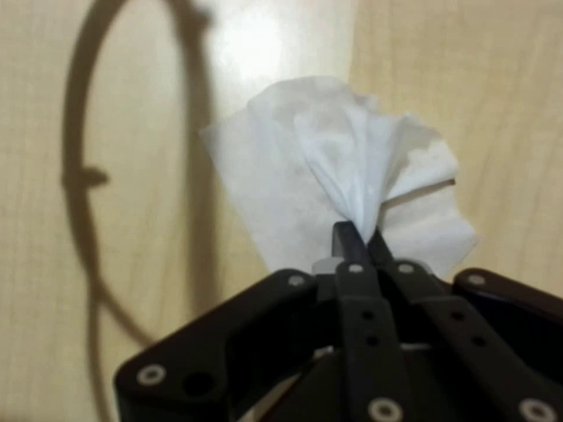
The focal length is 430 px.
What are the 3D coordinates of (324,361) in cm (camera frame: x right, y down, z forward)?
(0.9, 3.3, 9.3)

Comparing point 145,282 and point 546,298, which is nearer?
point 546,298

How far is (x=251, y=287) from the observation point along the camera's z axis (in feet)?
0.387

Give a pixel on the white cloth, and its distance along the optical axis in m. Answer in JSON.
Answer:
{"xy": [279, 181], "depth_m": 0.172}

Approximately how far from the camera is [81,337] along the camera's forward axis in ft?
0.619

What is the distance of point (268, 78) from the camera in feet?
0.572

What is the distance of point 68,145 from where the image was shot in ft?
0.606

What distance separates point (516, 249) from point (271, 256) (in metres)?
0.096

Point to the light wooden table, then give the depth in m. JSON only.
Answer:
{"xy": [560, 146], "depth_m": 0.165}

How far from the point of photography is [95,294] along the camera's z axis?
18.7cm

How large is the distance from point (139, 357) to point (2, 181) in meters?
0.142

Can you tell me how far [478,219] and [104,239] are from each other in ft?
0.508

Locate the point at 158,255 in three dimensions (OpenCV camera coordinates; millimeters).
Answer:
(-52, 19, 183)

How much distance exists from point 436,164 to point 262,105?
0.070 meters

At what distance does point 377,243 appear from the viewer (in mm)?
149

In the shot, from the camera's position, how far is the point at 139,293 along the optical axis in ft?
0.606

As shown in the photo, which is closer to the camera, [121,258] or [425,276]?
[425,276]

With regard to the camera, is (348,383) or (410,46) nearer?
(348,383)

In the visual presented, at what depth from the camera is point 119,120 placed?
0.597 ft
